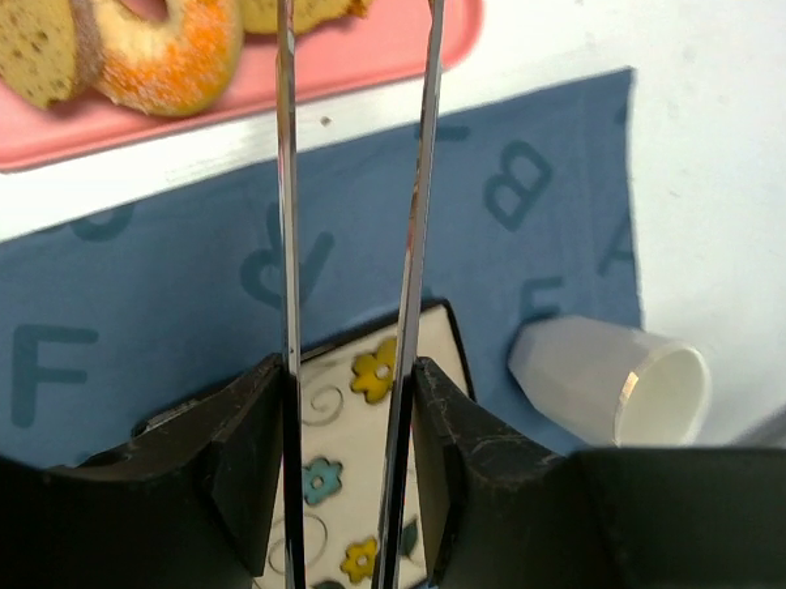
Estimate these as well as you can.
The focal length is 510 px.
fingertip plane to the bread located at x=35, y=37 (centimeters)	12.2
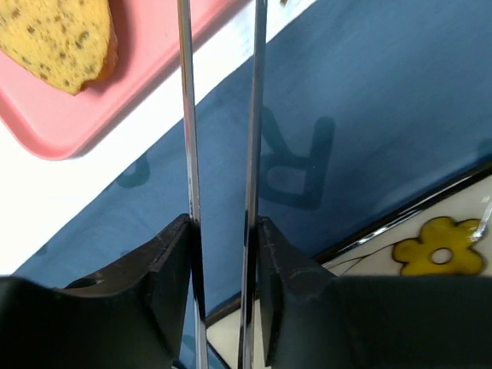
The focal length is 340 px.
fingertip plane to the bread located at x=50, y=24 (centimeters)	10.4
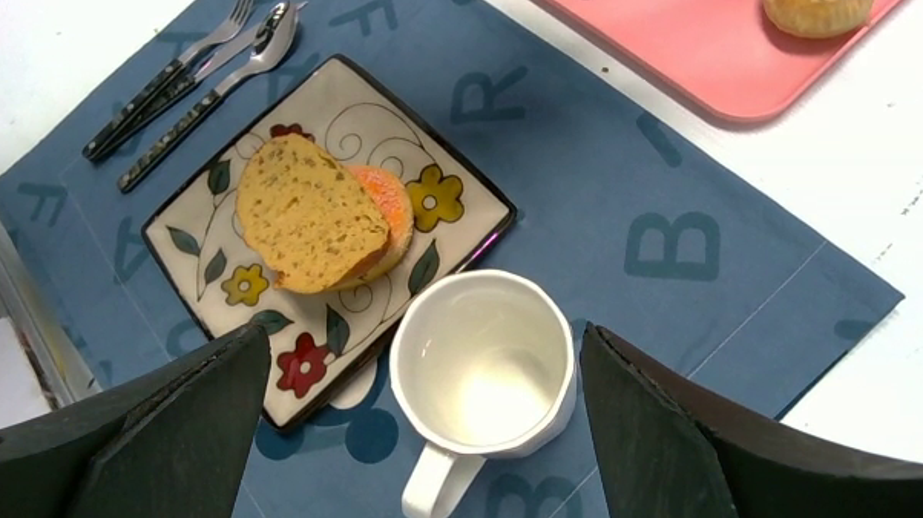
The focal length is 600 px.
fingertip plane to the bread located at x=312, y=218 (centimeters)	17.4
